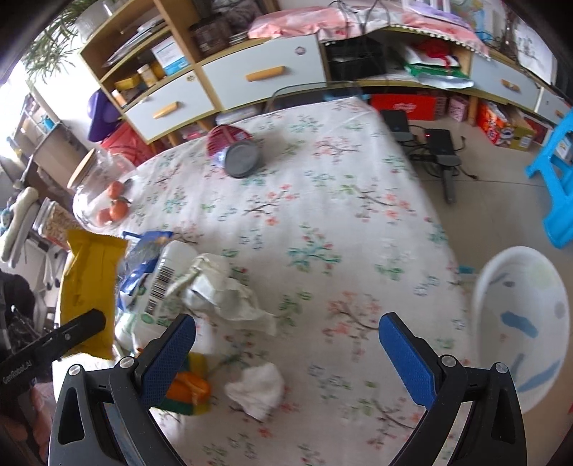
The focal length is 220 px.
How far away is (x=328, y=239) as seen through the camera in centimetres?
19.7

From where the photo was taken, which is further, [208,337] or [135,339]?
[208,337]

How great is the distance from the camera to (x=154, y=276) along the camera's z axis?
15.7cm

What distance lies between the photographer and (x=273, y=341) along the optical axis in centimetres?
17.1

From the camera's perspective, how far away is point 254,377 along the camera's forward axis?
14.5 cm

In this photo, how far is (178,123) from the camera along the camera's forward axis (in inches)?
26.34

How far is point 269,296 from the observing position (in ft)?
0.621

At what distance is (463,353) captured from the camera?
12.1cm

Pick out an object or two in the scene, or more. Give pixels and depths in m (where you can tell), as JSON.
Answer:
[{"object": "white bin", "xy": [523, 323]}, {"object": "white tissue", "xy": [258, 389], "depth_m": 0.141}]

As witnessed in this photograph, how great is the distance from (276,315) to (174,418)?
15.9 centimetres

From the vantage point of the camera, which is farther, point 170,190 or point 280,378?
point 170,190

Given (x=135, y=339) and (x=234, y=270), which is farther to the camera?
(x=234, y=270)

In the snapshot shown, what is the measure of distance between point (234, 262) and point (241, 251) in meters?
0.014

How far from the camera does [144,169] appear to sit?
35.1 centimetres

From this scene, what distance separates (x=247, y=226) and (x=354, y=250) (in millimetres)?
111

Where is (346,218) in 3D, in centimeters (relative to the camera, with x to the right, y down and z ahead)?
(5.5, -3.2, 20.1)

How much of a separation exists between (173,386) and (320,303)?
136 millimetres

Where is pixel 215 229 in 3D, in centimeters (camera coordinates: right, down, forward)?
(-8.1, -2.5, 23.8)
